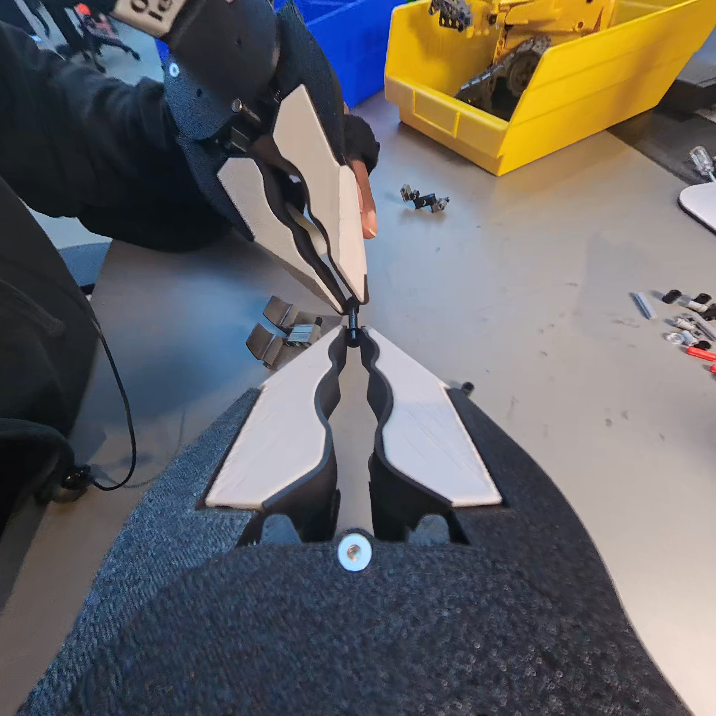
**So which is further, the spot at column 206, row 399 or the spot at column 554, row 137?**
the spot at column 554, row 137

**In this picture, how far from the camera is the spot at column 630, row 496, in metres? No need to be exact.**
0.16 metres

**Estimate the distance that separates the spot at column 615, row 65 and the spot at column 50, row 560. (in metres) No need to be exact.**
0.58 metres

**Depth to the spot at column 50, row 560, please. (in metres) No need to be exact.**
0.16 metres

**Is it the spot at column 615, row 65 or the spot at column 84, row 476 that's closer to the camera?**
the spot at column 84, row 476

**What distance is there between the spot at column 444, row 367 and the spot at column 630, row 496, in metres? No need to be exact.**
0.12 metres

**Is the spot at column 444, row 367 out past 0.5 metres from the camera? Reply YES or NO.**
NO

